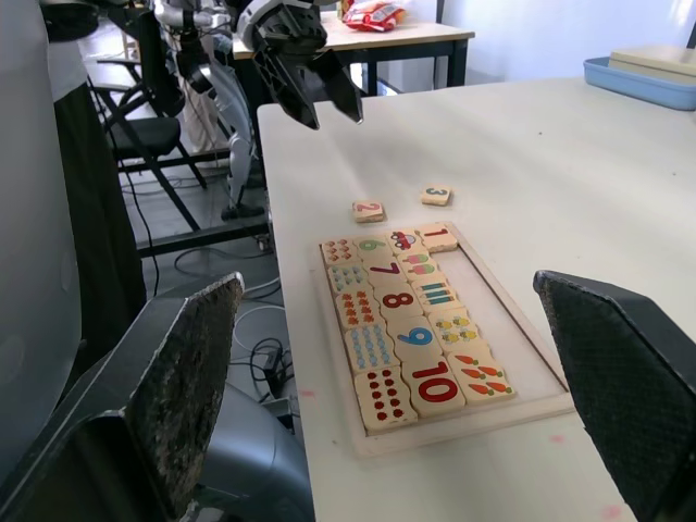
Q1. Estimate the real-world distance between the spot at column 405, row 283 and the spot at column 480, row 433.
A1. Around 12.1 cm.

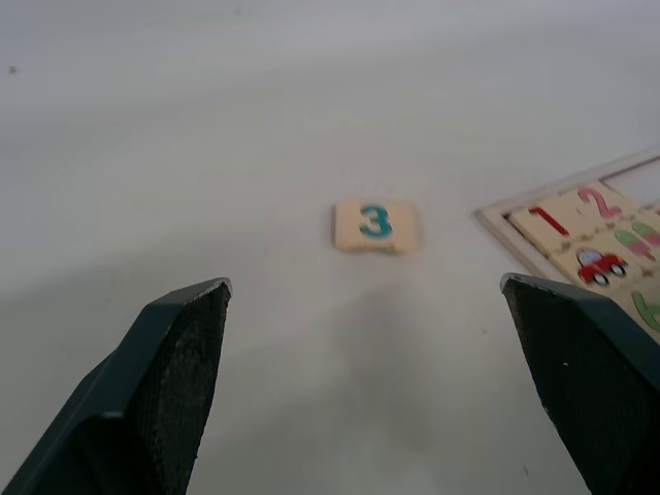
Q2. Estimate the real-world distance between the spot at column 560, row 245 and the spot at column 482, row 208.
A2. Around 3.7 cm.

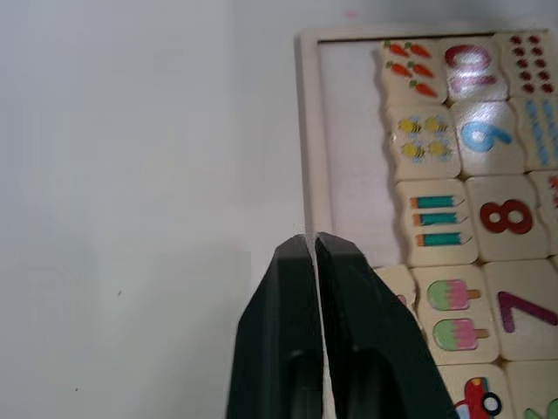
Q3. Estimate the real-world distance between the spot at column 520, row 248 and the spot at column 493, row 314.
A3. Around 2.9 cm.

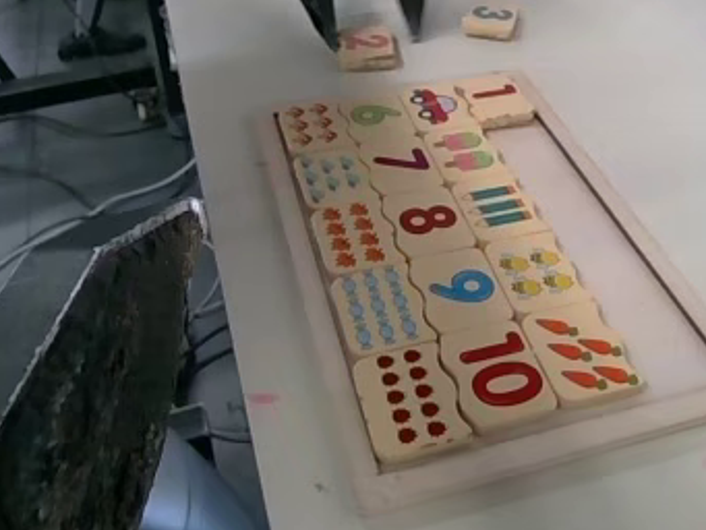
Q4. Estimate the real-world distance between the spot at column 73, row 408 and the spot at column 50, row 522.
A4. Around 0.9 cm.

